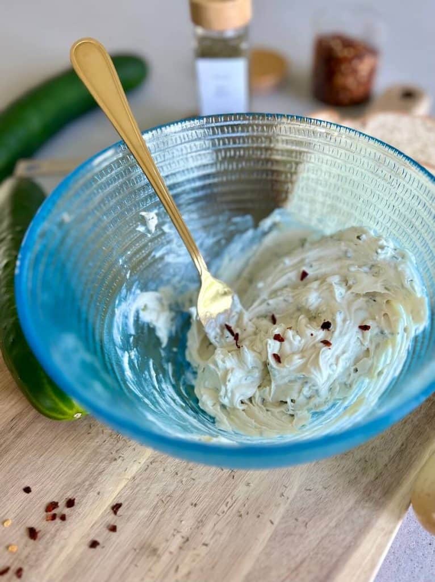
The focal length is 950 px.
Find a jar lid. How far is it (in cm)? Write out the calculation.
Pixel: (266, 69)
Edges: (264, 92), (268, 49)
Apparent size = sqrt((268 - 264)^2 + (92 - 49)^2) = 43 px
True size ≈ 3.4 cm
Depth = focal length * true size / apparent size = 950 * 3.4 / 43 = 75.1 cm
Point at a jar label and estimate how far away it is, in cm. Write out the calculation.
Pixel: (222, 85)
Edges: (221, 58), (223, 112)
Apparent size = sqrt((223 - 221)^2 + (112 - 58)^2) = 54 px
True size ≈ 3.8 cm
Depth = focal length * true size / apparent size = 950 * 3.8 / 54 = 66.9 cm
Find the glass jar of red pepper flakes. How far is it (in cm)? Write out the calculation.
Pixel: (345, 54)
Edges: (338, 104), (352, 7)
Apparent size = sqrt((352 - 338)^2 + (104 - 7)^2) = 98 px
True size ≈ 7.4 cm
Depth = focal length * true size / apparent size = 950 * 7.4 / 98 = 71.7 cm
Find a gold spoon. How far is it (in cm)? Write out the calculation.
Pixel: (130, 134)
Edges: (81, 38), (223, 322)
Apparent size = sqrt((223 - 81)^2 + (322 - 38)^2) = 318 px
True size ≈ 17.5 cm
Depth = focal length * true size / apparent size = 950 * 17.5 / 318 = 52.3 cm
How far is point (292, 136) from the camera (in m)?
0.562
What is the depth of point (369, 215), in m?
0.563
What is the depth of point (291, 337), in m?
0.521
